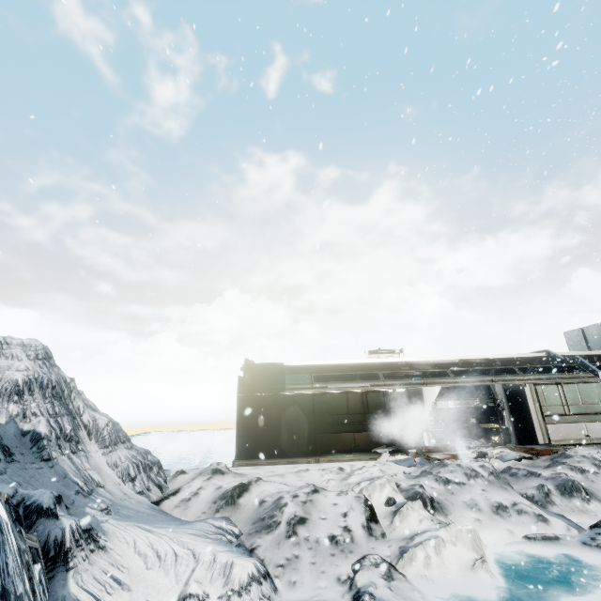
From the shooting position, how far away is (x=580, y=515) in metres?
8.39

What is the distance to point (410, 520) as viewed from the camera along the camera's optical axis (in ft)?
24.9

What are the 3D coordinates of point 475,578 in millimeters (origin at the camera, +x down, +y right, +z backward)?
(5556, 3495, -5996)

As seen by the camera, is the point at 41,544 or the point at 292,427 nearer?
the point at 41,544

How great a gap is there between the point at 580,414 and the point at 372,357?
34.8ft

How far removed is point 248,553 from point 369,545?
2739mm

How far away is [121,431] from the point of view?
33.9 feet

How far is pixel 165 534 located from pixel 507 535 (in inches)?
323

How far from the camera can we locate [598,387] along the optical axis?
14.6 m

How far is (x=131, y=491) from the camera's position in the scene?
847 cm

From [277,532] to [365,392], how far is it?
26.5 feet

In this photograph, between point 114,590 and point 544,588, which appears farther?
point 544,588

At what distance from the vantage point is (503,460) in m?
11.8

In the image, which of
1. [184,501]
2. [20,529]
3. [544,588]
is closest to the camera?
[20,529]

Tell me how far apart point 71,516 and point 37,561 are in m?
1.51

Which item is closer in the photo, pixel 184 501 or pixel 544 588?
pixel 544 588

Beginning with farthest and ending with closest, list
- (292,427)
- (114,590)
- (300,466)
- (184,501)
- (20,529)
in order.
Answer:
(292,427) > (300,466) > (184,501) > (114,590) > (20,529)

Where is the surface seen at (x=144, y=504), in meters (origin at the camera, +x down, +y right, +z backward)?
(5.60, -4.29, -8.24)

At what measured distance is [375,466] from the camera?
10.4 meters

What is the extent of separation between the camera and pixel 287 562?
6.45 m

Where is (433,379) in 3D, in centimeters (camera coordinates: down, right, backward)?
(401, 671, -1517)

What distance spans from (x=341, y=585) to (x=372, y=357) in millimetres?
15383

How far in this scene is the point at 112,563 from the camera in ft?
17.7
